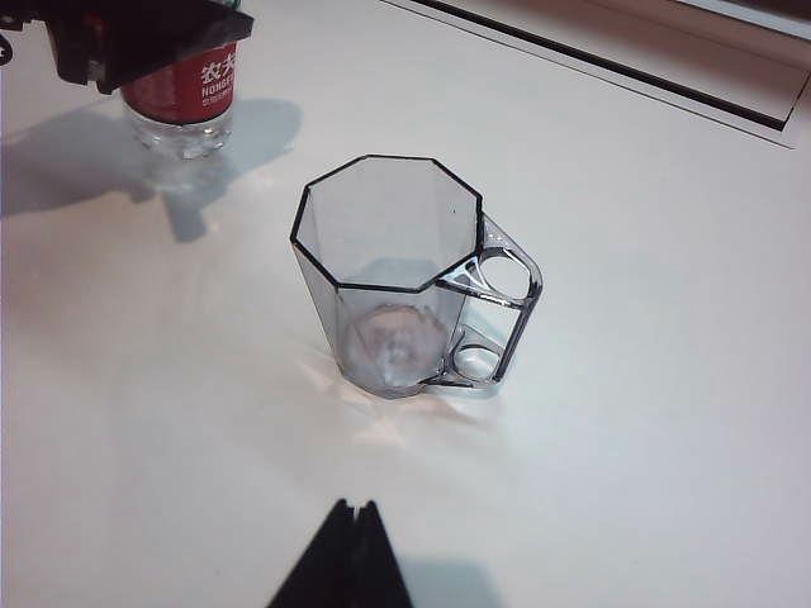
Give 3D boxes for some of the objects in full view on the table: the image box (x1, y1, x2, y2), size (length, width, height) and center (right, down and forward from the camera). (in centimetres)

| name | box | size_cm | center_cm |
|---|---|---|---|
| clear plastic mug | [290, 155, 542, 398] | [10.0, 6.8, 10.1] | [0.6, -0.4, 27.4] |

